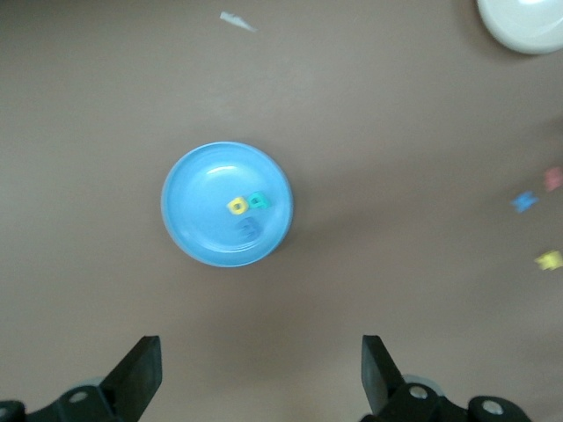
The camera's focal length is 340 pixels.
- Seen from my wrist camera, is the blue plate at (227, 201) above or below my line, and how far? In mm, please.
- up 50mm
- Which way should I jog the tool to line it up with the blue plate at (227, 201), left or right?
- left
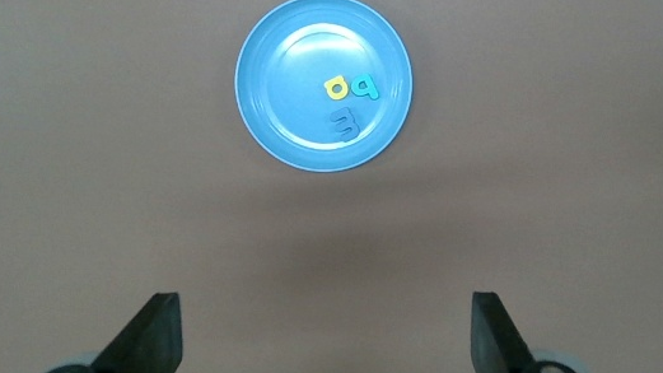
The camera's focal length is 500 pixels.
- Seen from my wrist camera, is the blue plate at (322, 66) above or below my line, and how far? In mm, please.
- up 85mm
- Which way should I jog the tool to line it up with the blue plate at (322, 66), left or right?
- left
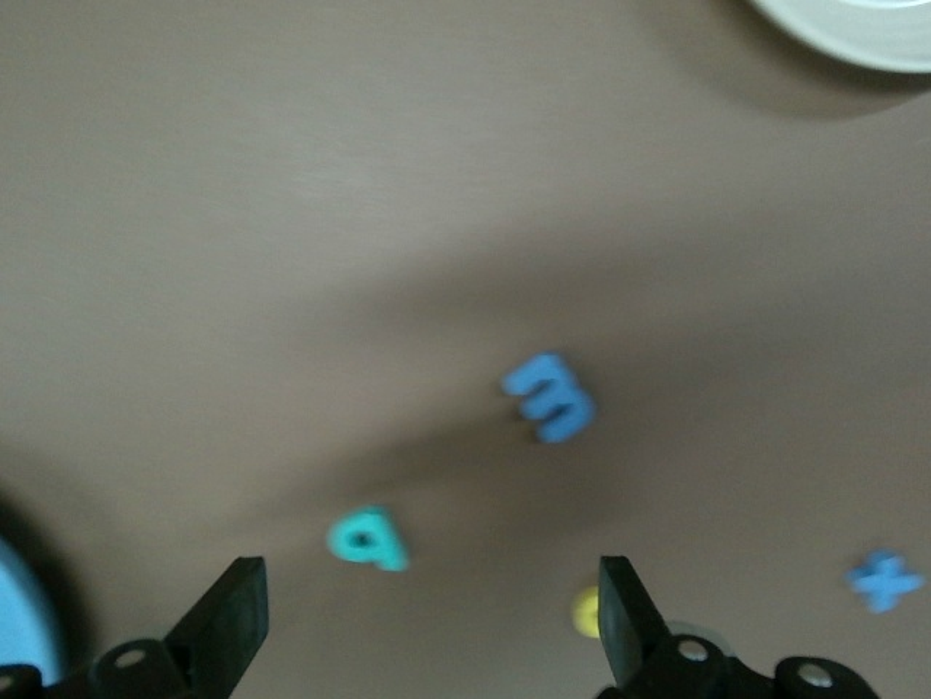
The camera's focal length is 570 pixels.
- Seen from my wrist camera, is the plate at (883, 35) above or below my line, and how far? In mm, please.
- up 180mm
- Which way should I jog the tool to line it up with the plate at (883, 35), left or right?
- right
